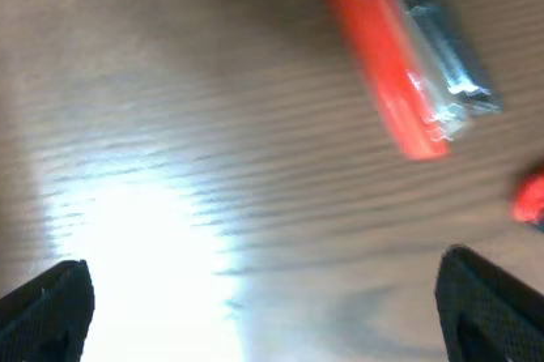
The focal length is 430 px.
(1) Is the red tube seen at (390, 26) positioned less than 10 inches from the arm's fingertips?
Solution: yes
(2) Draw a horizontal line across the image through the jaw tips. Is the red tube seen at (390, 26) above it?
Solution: yes
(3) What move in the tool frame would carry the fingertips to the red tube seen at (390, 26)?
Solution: 2.1 inches to the right, 1.6 inches up, 3.7 inches forward
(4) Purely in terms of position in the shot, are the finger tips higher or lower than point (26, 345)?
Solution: higher
